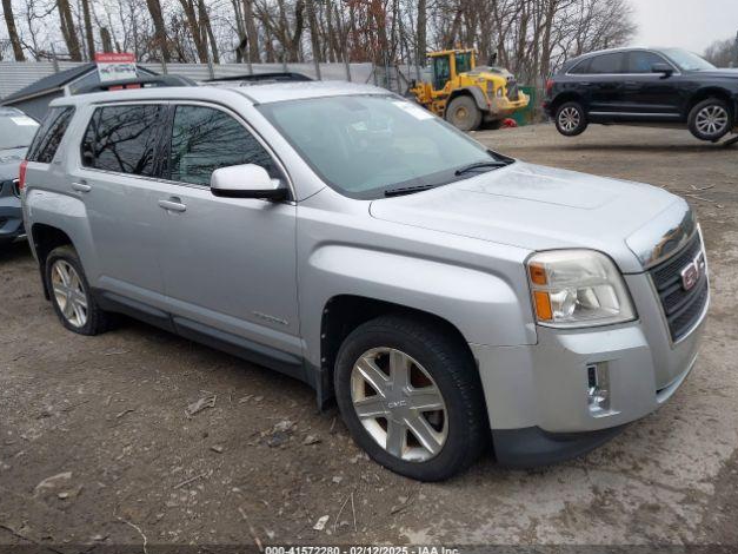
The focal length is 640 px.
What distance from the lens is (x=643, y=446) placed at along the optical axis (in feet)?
9.80

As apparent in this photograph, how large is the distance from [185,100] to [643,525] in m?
3.10

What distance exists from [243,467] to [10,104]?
1644 centimetres

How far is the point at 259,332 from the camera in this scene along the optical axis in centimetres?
331

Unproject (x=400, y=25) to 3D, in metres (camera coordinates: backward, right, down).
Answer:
(-33.66, 1.66, -13.17)

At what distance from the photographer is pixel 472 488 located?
109 inches

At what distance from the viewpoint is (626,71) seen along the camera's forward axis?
12.7 metres

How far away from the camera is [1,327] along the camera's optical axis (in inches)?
203

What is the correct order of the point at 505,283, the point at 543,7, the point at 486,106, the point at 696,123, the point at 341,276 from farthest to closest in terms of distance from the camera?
1. the point at 543,7
2. the point at 486,106
3. the point at 696,123
4. the point at 341,276
5. the point at 505,283

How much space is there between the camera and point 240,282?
3277mm

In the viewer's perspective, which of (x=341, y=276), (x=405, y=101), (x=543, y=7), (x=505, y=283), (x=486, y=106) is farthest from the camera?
(x=543, y=7)

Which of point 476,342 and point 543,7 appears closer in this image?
point 476,342

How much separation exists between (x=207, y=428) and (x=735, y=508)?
246cm

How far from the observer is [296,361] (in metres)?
3.19

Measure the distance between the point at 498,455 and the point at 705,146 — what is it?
12.7m

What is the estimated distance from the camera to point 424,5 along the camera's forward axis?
3326cm

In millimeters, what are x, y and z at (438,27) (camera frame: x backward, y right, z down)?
(-36794, 3976, -14260)

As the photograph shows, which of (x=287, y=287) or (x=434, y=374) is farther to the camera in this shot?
(x=287, y=287)

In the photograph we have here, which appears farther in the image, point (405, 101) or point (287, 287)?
point (405, 101)

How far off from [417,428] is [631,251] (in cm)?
113

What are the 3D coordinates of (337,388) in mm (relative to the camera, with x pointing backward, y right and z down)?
(-3009, -149, 522)

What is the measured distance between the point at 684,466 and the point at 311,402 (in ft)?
6.19

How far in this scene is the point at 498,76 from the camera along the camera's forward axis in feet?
66.8
